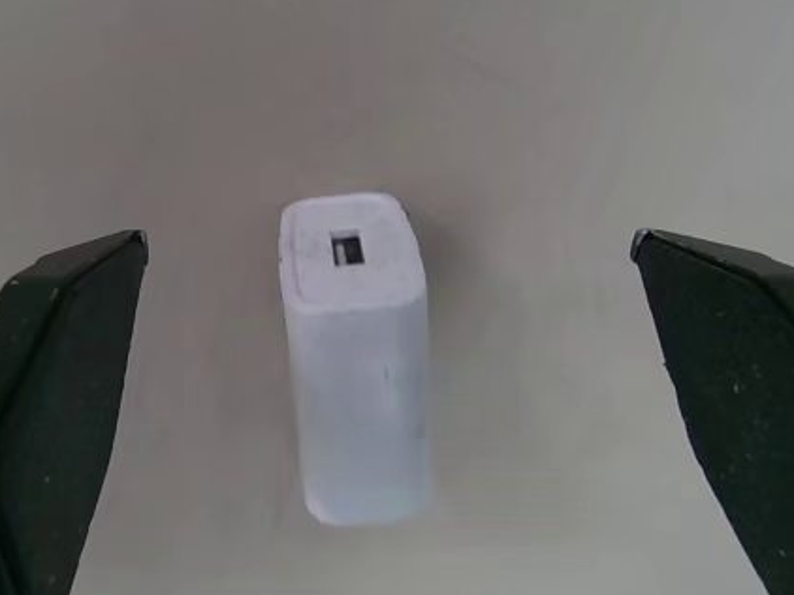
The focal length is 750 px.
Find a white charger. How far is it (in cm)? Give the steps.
Pixel: (350, 272)
Edges: (344, 197), (379, 522)
Size in the image = sqrt((379 - 344)^2 + (522 - 197)^2) = 327 px
Actual size: about 5.4 cm
Distance = focal length * actual size / size in the image = 750 * 5.4 / 327 = 12.4 cm
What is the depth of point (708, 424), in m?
0.09
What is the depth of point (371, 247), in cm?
11.6
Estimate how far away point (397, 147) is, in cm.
13.0
